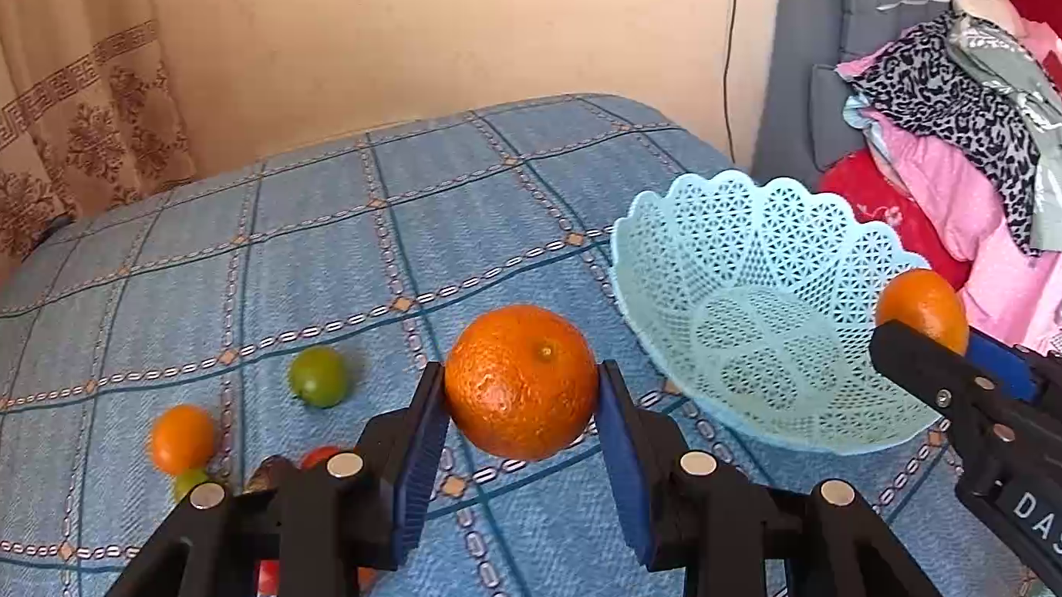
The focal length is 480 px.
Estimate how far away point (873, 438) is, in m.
0.165
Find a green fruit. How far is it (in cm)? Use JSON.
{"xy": [318, 372], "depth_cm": 22.9}
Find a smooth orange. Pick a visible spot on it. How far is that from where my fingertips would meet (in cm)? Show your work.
Where the fingertips would meet: at (520, 377), depth ~ 13.1 cm
Smooth orange: at (519, 372), depth ~ 10.3 cm
Ahead = object depth - fingertip depth = 10.3 - 13.1 = -2.8 cm
Right of the fingertips ~ 0.0 cm
Down from the fingertips ~ -0.8 cm
Distance = sqrt(ahead**2 + right**2 + down**2) = sqrt((-2.8)**2 + 0.0**2 + (-0.8)**2) = 2.9 cm
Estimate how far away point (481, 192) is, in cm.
39.3
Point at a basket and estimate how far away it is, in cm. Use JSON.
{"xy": [746, 288], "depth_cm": 29.2}
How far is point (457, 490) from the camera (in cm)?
20.6
